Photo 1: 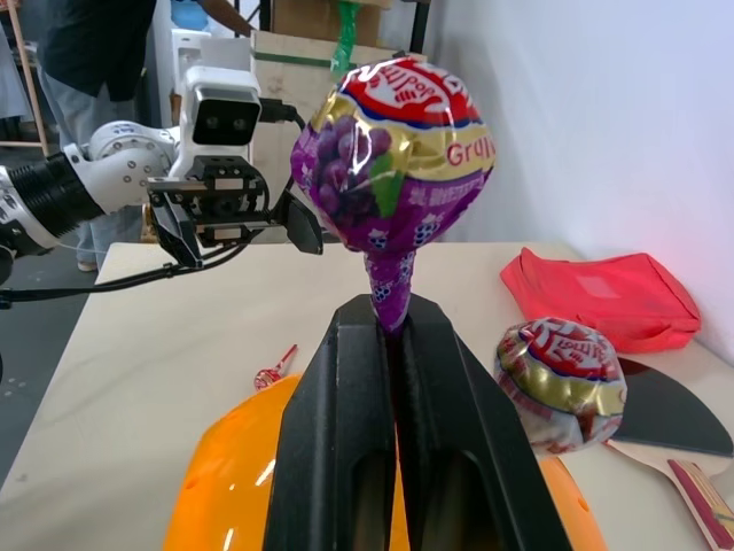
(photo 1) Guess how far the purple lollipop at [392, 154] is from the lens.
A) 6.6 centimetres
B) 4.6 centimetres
A)
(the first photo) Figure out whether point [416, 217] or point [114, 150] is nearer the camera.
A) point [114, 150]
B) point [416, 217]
B)
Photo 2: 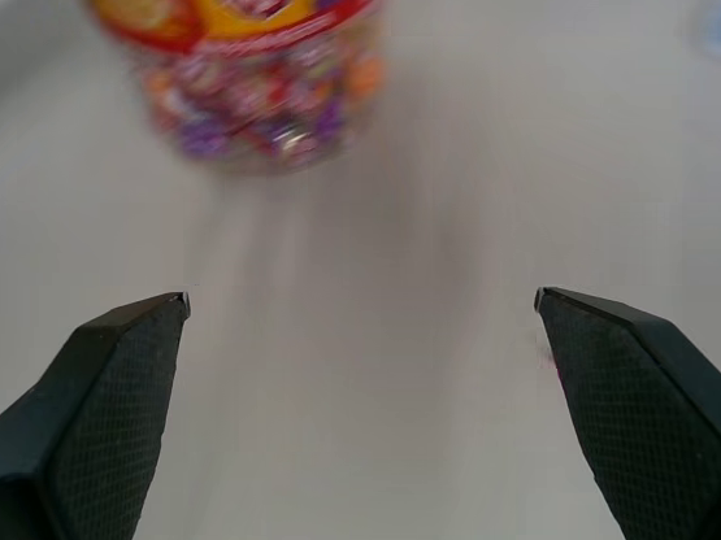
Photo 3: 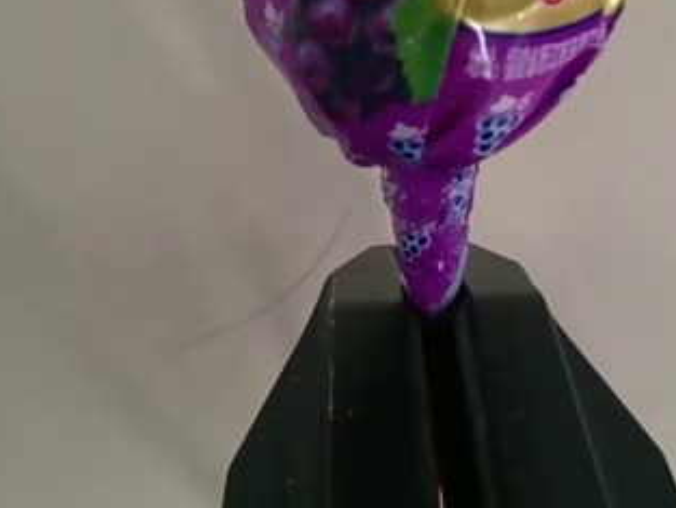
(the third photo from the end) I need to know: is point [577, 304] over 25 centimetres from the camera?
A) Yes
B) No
A)
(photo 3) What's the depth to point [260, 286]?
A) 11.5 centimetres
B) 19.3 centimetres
A)
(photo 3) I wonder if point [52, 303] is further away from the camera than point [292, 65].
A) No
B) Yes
B)
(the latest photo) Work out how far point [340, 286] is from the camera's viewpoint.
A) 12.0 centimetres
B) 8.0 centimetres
B)
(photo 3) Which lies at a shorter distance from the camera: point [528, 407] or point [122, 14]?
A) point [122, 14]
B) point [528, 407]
B)
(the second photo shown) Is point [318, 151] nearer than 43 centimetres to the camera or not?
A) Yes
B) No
A)
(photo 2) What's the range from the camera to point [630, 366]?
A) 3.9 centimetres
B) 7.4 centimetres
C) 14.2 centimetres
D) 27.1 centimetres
B)
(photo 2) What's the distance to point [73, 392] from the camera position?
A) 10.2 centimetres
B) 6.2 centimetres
B)
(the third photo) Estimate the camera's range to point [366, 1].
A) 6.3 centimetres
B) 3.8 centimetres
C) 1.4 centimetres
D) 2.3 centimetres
A)
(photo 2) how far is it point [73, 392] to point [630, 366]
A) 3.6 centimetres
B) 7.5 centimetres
B)
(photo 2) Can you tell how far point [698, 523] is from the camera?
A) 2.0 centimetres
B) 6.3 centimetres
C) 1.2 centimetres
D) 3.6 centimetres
B)
